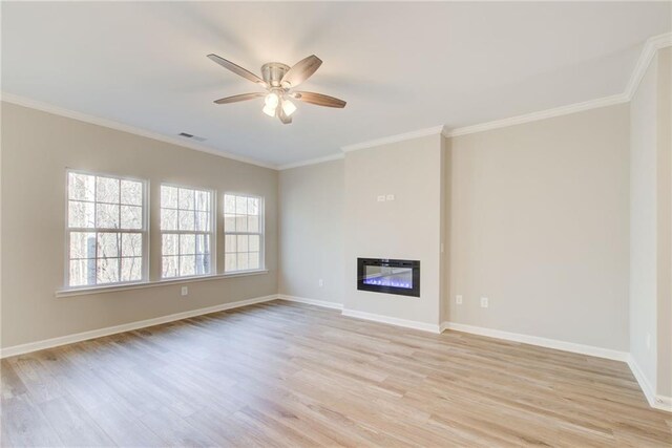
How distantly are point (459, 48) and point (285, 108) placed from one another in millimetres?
1480

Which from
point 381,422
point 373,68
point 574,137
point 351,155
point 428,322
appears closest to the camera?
point 381,422

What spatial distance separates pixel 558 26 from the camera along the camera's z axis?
2.13 m

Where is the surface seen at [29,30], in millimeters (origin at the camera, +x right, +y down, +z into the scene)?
(-2168, -1369, 2195)

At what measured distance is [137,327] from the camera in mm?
4207

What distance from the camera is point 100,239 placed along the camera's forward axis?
398cm

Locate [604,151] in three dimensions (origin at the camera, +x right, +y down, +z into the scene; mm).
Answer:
(2846, -768, 3287)

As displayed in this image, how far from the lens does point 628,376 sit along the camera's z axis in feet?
9.29

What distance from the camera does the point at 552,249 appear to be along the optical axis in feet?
11.7

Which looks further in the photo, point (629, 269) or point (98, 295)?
point (98, 295)

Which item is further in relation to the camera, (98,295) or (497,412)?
(98,295)

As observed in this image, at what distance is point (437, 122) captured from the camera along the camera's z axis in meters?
3.94

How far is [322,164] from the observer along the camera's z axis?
573 cm

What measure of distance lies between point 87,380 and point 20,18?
9.27ft

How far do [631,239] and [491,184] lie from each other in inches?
57.3

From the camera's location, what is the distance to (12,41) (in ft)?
7.58

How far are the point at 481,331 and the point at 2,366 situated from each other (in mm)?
5181

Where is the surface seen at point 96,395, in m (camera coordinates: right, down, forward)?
(-1.92, 1.37, 2.48)

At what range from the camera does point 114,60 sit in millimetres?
2566

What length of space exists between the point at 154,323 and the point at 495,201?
4936 millimetres

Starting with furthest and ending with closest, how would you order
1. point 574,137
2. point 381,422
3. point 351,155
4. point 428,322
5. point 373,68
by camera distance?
point 351,155 → point 428,322 → point 574,137 → point 373,68 → point 381,422

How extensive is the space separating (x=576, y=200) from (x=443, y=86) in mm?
1990

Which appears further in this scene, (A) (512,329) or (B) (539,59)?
(A) (512,329)
